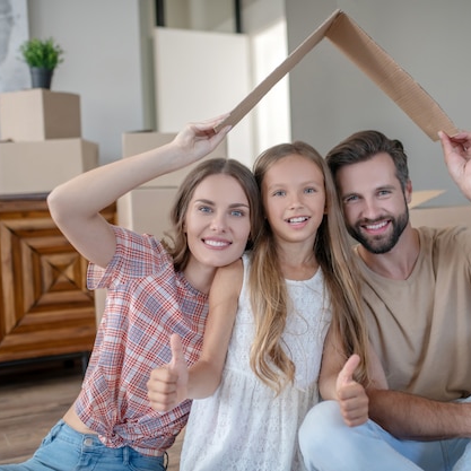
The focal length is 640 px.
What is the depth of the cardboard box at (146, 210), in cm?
242.6
